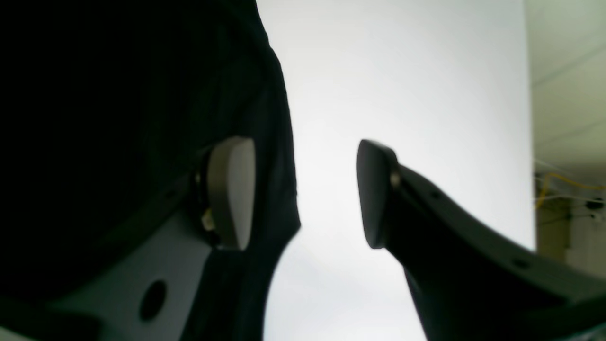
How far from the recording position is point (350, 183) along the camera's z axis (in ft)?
0.80

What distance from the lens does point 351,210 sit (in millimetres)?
238

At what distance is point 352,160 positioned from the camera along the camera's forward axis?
25.0cm
